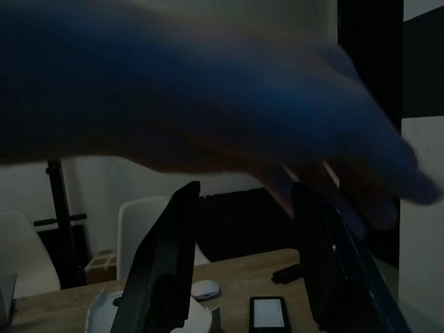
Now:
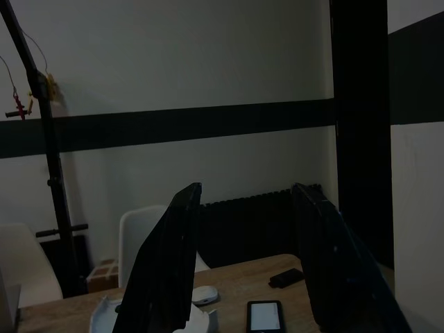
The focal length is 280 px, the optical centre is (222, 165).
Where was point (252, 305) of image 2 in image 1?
[255, 301]
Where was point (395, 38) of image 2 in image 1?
[410, 26]
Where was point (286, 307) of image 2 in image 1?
[290, 304]
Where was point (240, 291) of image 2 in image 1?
[242, 286]
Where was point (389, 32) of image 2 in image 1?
[404, 20]
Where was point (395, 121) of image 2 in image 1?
[407, 114]
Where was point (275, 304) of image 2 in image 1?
[278, 300]
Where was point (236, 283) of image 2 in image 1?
[238, 277]
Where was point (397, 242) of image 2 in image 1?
[404, 239]
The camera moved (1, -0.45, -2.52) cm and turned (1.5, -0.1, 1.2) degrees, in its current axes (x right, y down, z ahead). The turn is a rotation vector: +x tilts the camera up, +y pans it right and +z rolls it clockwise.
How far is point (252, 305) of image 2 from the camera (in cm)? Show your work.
Match in image 1: (255, 301)
Lens distortion: small
With the camera's turn undone = (255, 301) rotated by (-1.5, 0.1, -1.2) degrees = (259, 309)
Parallax in x = 259 - 252 = 7 px, too small to triangulate
Depth ≈ 56.4 cm
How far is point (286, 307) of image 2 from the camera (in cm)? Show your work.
Match in image 1: (290, 304)
Lens distortion: small
With the camera's turn undone = (290, 304) rotated by (-1.5, 0.1, -1.2) degrees = (294, 312)
Parallax in x = 294 - 286 = 8 px, too small to triangulate
Depth ≈ 55.6 cm
